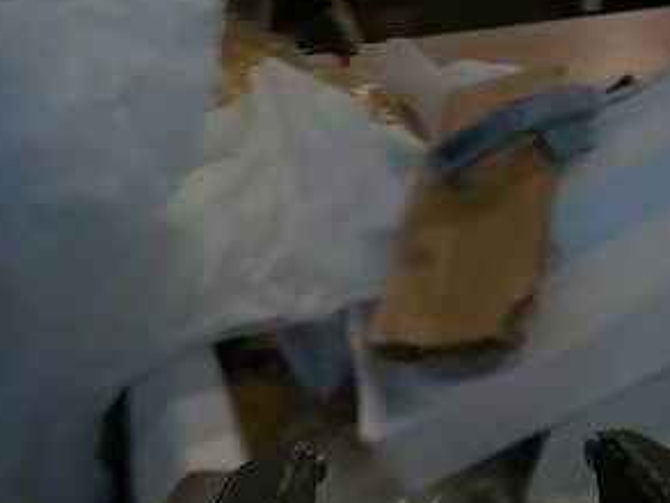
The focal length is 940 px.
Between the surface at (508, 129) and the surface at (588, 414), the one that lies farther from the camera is the surface at (508, 129).
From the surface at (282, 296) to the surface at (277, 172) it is 0.04 meters.
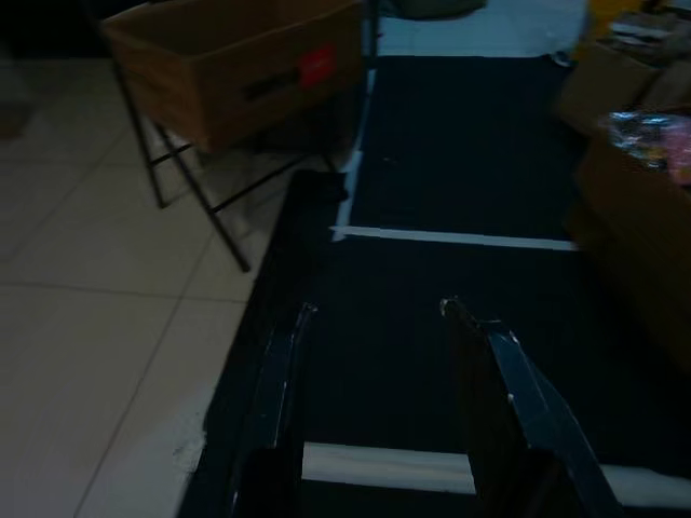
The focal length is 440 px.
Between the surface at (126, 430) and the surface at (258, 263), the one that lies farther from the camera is the surface at (258, 263).
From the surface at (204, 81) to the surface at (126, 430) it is 0.65 meters.
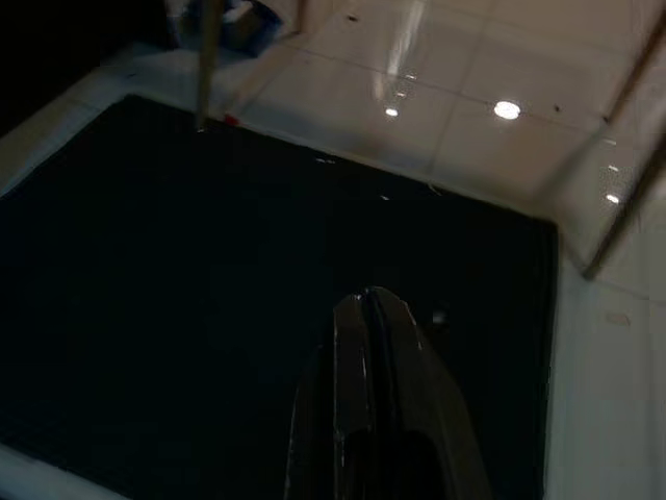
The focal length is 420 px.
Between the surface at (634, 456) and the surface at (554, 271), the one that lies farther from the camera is the surface at (554, 271).
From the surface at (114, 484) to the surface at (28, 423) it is 0.19 meters.
